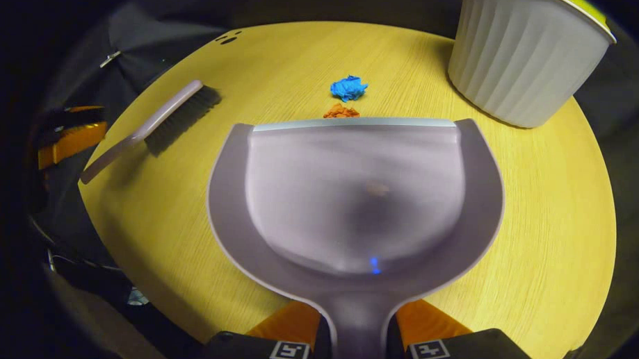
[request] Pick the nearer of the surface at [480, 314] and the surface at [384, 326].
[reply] surface at [384, 326]
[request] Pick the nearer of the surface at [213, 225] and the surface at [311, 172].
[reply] surface at [213, 225]
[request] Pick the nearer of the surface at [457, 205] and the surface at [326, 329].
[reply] surface at [326, 329]
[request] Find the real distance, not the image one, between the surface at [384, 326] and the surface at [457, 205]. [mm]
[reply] 124
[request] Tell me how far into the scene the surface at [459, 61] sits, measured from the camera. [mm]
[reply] 236
